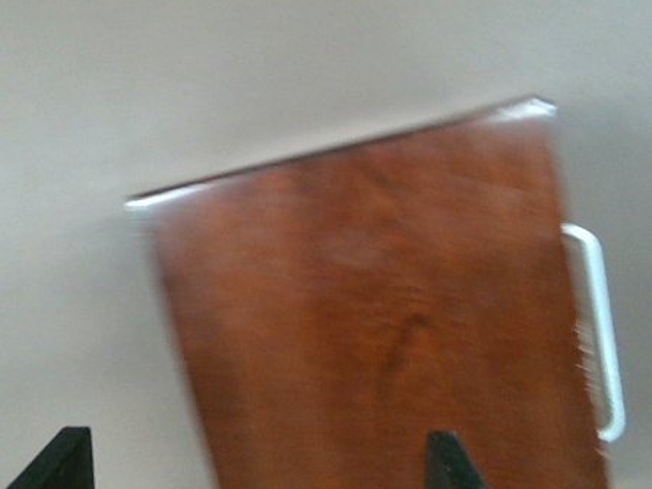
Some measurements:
Judging from the image, how far is the spot at pixel (641, 123) from the spot at pixel (411, 62) (inches)? Round it.
About 9 in

Judging from the image, how far is the spot at pixel (91, 215) from the spot at pixel (130, 137) (inches)? Round it.
About 4 in

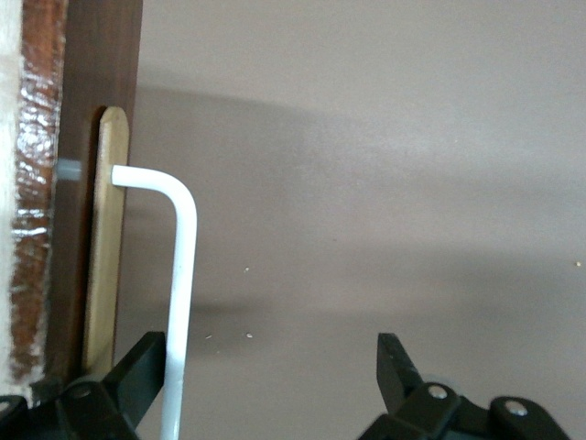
Judging from the image, how far is the spot at pixel (386, 378) from the spot at pixel (247, 323) (inches)? Round it.
About 7 in

Judging from the image, how far is the spot at pixel (456, 258) from the spot at pixel (48, 253) (inches)? Round it.
About 12 in

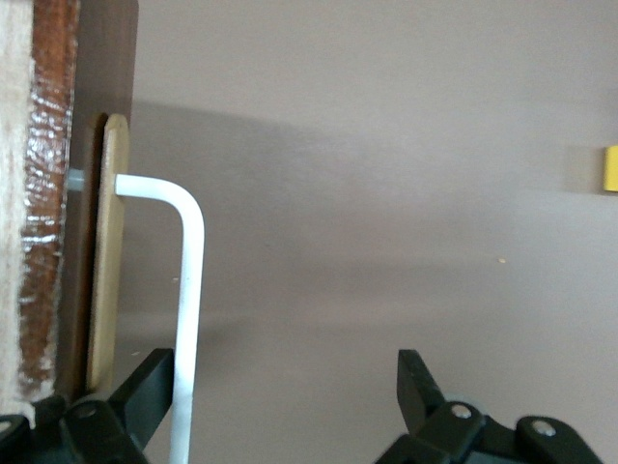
Judging from the image, how far is the spot at pixel (39, 138) from the spot at pixel (406, 384) (inches)? Round it.
About 5 in

Judging from the image, how far is the spot at pixel (323, 421) from the spot at pixel (594, 84) (inches)? Round it.
About 18 in

